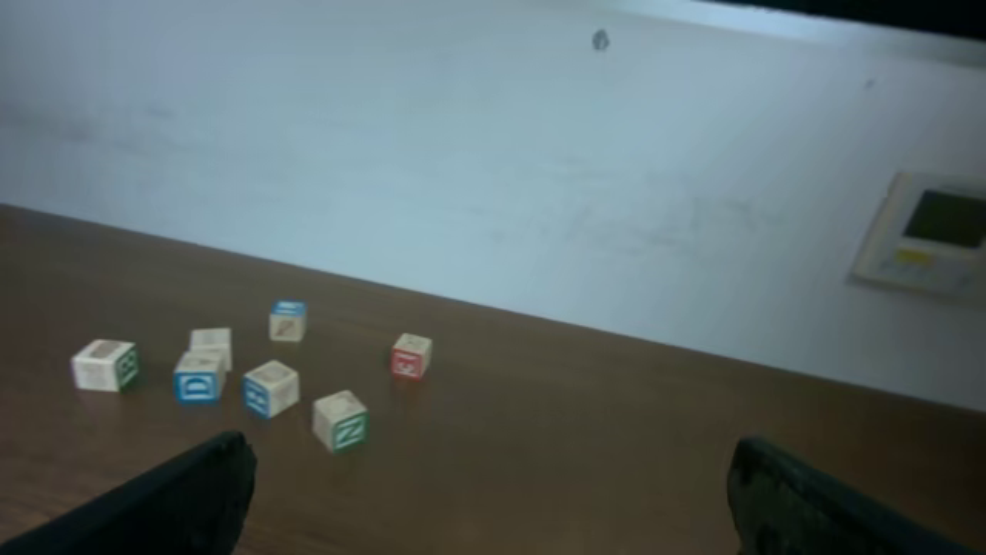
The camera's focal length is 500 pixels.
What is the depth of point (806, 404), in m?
0.560
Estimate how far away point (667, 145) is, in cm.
55.5
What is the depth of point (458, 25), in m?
0.542
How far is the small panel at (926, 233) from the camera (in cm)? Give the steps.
Actual size ≈ 12.6 cm
Edge pixels: (916, 289), (938, 177)
Size in the image = sqrt((938 - 916)^2 + (289 - 177)^2) = 114 px
Depth = focal length * actual size / size in the image = 500 * 12.6 / 114 = 55.3 cm
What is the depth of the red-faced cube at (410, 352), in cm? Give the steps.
Actual size ≈ 4.1 cm
Edge pixels: (406, 377), (414, 335)
Size in the image = sqrt((414 - 406)^2 + (377 - 335)^2) = 43 px
Depth = focal length * actual size / size in the image = 500 * 4.1 / 43 = 47.7 cm
